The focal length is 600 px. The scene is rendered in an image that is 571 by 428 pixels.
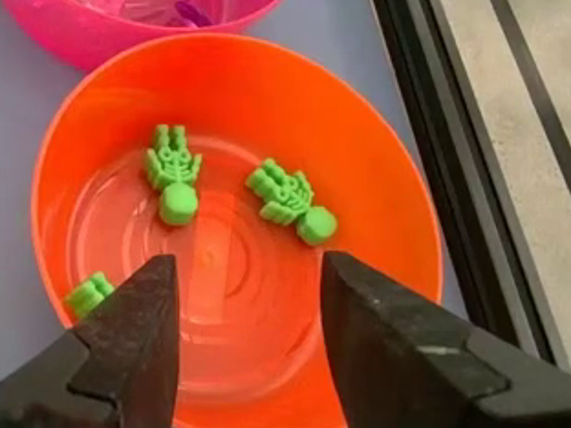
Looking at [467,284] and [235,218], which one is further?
[467,284]

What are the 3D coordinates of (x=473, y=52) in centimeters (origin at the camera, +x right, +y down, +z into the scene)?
(48.1, -42.6, 163.3)

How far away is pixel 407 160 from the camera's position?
0.623 ft

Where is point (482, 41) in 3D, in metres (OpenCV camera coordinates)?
(0.515, -0.464, 1.669)

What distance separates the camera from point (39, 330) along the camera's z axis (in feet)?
0.549

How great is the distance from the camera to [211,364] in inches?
7.23

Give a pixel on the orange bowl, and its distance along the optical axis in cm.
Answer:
(376, 209), 20.2 cm

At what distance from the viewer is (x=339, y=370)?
97mm

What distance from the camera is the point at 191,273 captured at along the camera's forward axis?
0.191 meters

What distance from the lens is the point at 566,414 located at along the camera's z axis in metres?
0.051

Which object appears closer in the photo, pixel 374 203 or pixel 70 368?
pixel 70 368

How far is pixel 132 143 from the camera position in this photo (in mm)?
192

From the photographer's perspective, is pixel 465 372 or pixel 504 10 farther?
pixel 504 10

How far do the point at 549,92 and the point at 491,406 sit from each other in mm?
1805

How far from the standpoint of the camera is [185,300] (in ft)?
0.614

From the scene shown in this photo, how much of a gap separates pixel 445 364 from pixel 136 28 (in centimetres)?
14.3

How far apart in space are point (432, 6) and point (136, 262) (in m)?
0.180

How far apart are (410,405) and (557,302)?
4.784 ft
